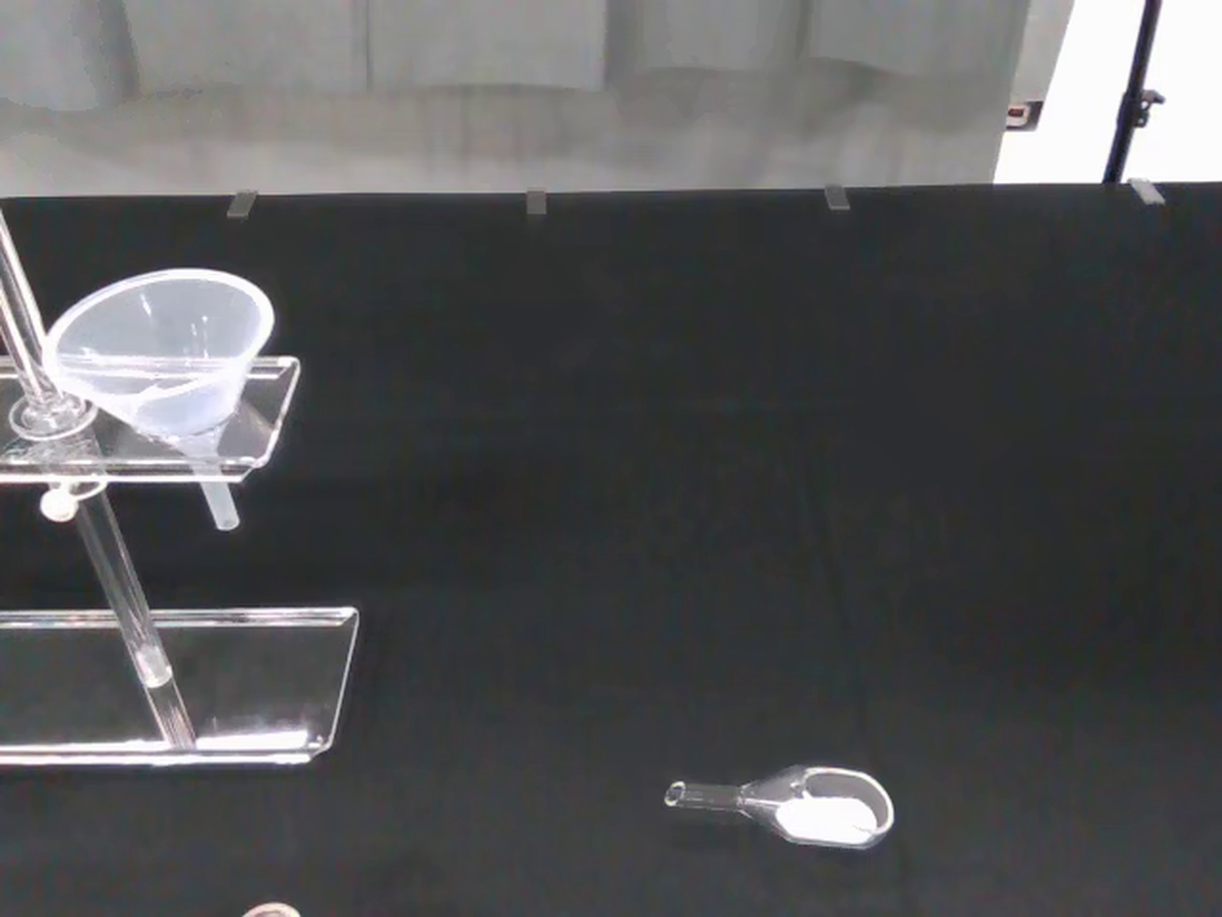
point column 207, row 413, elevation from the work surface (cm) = 19.8
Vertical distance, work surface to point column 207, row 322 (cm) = 20.9
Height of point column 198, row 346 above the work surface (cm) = 20.0
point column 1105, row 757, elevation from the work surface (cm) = 0.0
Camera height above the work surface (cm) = 49.1
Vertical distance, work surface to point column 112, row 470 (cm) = 17.7
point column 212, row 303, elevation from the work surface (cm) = 21.6
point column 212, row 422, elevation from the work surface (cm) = 19.0
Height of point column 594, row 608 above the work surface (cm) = 0.0
